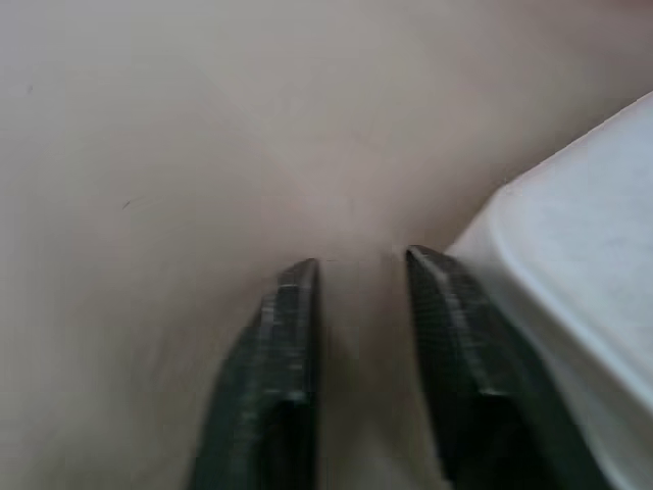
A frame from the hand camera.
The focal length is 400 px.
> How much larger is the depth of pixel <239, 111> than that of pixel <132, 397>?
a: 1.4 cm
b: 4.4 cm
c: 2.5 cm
b
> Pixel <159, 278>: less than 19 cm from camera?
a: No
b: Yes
b
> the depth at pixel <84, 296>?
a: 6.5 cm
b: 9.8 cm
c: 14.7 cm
b
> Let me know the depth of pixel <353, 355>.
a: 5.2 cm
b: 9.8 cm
b
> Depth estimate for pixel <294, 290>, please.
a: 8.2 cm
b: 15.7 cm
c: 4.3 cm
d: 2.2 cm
a
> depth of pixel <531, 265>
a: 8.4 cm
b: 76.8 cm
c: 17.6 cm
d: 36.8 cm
a
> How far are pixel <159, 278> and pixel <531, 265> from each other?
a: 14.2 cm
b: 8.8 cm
b
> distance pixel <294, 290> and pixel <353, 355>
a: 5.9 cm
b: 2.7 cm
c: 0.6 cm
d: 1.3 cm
b
